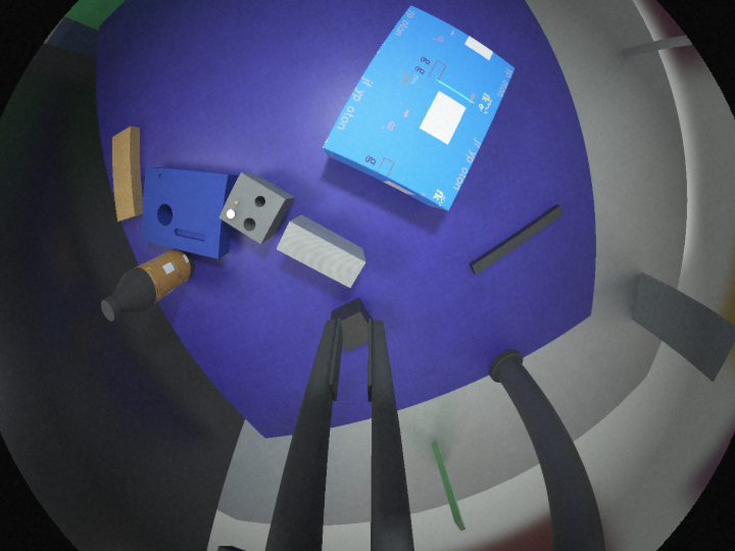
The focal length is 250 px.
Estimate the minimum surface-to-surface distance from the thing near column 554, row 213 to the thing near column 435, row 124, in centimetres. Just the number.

12.6

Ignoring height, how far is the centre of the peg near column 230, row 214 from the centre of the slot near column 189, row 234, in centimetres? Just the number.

9.9

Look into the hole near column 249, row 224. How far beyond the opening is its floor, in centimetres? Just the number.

2.3

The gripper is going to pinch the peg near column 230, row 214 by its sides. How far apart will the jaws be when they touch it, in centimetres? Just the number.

1.2

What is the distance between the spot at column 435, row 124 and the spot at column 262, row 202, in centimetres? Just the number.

25.4

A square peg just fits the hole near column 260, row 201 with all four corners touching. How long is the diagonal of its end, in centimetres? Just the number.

1.6

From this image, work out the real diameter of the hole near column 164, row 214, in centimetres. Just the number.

3.7

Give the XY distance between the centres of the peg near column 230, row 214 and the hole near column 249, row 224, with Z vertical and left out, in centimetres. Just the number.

3.0

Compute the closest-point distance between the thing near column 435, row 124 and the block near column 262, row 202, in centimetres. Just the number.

7.9

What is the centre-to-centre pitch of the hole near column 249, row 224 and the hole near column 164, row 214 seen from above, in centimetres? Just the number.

17.2

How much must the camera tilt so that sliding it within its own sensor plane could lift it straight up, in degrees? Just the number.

70

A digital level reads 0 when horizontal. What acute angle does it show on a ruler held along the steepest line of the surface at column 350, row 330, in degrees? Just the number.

0

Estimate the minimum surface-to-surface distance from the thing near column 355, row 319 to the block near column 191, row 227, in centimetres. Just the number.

20.4

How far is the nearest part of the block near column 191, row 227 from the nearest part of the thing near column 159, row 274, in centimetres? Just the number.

1.0

